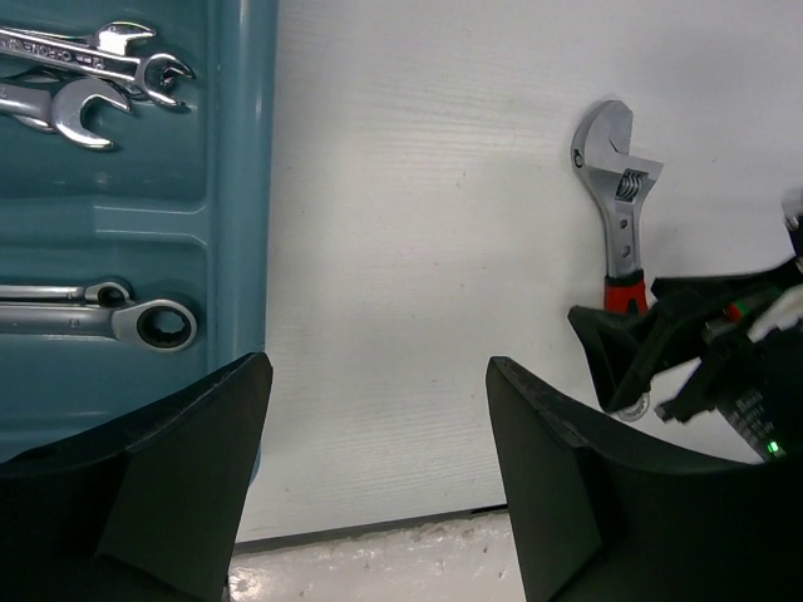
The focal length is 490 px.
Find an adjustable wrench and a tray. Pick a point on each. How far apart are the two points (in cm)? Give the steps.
Adjustable wrench: pixel (615, 201), depth ≈ 33.8 cm
Tray: pixel (239, 151), depth ≈ 19.1 cm
Offset across the image ≈ 21.4 cm
Depth offset = 33.8 - 19.1 = 14.7 cm
Straight-line distance = √(offset across the image² + depth offset²) = √(21.4² + 14.7²) = 26.0 cm
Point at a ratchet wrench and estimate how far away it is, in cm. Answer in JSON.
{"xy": [138, 324], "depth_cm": 27.0}
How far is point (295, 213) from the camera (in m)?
0.292
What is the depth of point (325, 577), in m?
0.382
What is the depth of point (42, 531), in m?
0.055
